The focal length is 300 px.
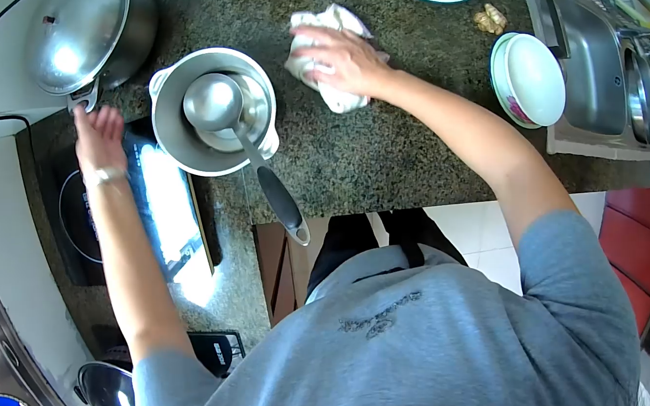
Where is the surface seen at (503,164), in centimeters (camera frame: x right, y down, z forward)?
(19.8, -4.6, 28.6)

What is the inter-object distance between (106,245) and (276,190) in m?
0.221

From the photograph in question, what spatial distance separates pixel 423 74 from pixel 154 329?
55.4cm

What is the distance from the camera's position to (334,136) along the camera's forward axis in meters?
0.485

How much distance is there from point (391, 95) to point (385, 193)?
190 mm

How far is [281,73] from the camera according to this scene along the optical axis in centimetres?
45.3

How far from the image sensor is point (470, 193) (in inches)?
20.65

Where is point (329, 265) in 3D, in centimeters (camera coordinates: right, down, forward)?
(1.0, 13.4, 64.0)

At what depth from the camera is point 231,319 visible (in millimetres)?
572

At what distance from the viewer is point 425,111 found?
35.5cm

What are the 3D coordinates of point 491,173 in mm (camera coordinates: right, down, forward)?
(194, -38, 307)

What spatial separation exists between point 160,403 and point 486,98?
65.1cm

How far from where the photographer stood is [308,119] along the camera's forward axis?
473 mm

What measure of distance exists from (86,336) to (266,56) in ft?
2.765

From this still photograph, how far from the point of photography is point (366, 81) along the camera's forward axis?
1.270 ft

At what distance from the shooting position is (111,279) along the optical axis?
0.956 feet

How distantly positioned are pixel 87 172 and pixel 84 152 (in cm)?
2.9

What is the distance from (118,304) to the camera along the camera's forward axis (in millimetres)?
290
